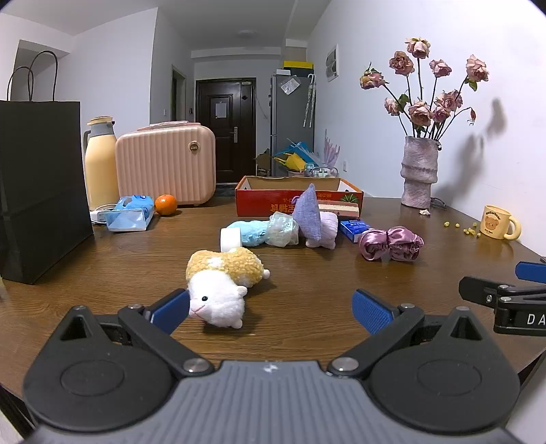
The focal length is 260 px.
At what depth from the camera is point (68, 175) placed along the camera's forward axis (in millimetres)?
409

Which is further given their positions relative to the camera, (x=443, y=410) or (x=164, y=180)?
(x=164, y=180)

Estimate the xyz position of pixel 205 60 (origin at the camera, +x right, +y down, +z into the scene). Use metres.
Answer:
(-1.273, -3.226, 4.036)

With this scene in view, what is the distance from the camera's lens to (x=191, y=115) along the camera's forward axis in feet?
14.124

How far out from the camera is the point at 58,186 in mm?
374

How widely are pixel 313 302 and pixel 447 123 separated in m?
0.942

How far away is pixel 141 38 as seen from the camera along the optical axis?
6.793 ft

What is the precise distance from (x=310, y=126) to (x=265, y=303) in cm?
315.2

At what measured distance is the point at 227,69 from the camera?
4.163 meters

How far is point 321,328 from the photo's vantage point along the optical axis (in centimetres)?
26.8

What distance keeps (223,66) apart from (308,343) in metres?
5.133

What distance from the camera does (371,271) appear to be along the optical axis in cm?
38.5

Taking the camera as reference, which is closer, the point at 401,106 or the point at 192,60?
the point at 401,106

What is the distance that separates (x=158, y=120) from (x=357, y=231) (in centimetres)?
306.3

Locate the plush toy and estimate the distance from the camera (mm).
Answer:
[221,283], 268 mm

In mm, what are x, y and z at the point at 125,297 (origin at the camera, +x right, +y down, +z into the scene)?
(-203, 96, 304)

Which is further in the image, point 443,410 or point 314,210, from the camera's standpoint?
point 314,210

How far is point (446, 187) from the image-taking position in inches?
33.17
